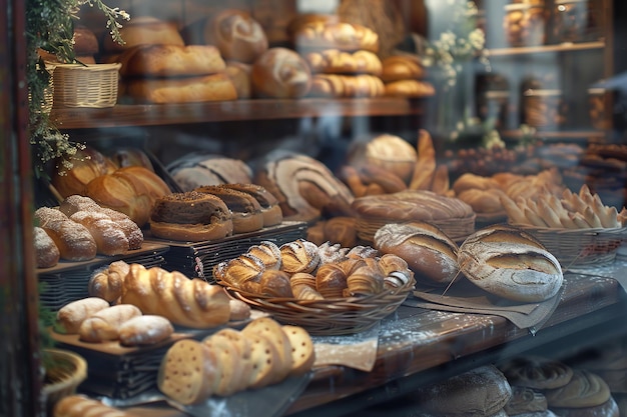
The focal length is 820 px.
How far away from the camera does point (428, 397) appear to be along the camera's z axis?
245 centimetres

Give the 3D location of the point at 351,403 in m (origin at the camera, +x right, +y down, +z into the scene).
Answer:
(0.10, 0.50, 2.09)

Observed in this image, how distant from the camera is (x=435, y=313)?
2473mm

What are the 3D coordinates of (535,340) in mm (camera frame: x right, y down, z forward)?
(719, 428, 2646)

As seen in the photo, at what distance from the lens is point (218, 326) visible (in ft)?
6.44

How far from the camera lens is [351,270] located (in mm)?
2262

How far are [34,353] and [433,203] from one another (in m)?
1.84

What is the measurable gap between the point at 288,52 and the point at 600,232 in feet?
5.62

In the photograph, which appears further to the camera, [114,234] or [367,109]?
[367,109]

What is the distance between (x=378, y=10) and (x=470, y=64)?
83 cm

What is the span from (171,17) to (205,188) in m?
1.19

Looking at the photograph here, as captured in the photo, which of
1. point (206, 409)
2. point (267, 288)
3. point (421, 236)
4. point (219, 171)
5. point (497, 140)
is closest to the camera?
point (206, 409)

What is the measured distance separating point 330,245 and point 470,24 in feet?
10.3

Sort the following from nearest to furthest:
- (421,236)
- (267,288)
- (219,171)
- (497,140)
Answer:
(267,288) < (421,236) < (219,171) < (497,140)

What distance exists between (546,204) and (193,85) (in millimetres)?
1475

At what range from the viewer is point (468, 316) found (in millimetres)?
2451

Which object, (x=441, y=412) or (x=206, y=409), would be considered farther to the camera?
(x=441, y=412)

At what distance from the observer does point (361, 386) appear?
2051mm

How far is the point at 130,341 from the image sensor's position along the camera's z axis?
1816 mm

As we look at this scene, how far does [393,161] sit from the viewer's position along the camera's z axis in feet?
13.7

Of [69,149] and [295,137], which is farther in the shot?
[295,137]

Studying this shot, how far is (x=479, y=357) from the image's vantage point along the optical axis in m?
2.45

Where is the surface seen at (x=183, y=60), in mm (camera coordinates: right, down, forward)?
(-524, -599, 3303)
